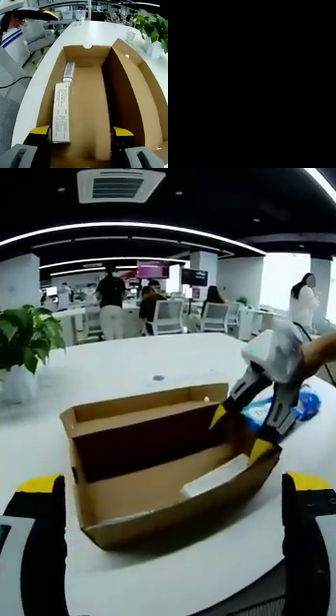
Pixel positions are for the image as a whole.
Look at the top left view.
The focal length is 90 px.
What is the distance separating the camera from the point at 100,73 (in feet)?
0.934

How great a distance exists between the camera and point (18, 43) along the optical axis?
1.244 meters

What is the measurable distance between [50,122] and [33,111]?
9.1cm

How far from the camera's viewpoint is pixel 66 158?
124 millimetres

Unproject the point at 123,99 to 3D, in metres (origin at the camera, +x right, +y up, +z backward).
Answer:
(0.083, -0.032, -0.167)

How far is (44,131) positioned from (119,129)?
9.6 cm

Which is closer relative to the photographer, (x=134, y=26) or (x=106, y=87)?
(x=106, y=87)

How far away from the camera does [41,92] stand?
0.781 ft

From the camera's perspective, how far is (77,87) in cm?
24.6

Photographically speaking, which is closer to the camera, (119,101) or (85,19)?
(119,101)

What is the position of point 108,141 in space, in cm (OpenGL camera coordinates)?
(5.5, -12.4, -15.1)

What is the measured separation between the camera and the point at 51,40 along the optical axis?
1406 millimetres

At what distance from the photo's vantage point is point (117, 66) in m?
0.200

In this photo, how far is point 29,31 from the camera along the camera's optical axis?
1.207 meters

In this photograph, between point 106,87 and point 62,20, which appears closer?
point 106,87

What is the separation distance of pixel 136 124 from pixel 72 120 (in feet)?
0.451

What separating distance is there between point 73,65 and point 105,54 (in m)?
0.108
